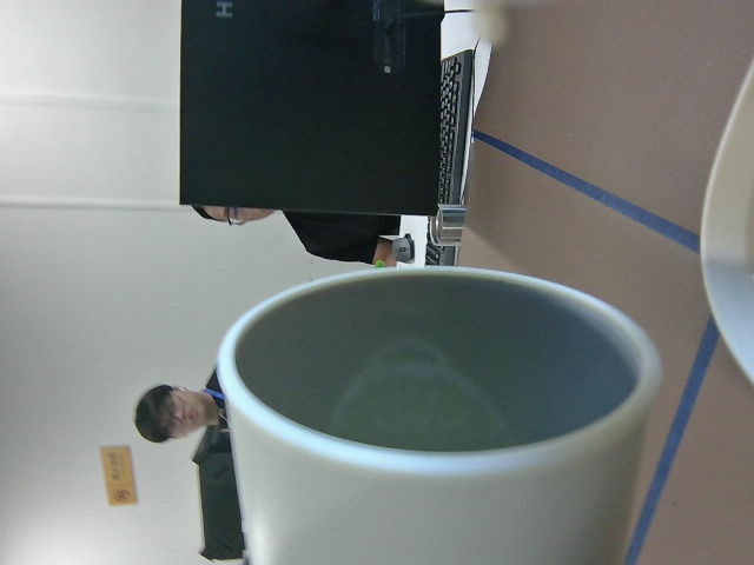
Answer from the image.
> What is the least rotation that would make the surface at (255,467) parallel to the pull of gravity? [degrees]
61°
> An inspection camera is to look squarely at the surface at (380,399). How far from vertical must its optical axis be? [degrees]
88°
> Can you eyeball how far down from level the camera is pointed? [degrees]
11°
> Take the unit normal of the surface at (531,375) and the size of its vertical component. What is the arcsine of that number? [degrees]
33°
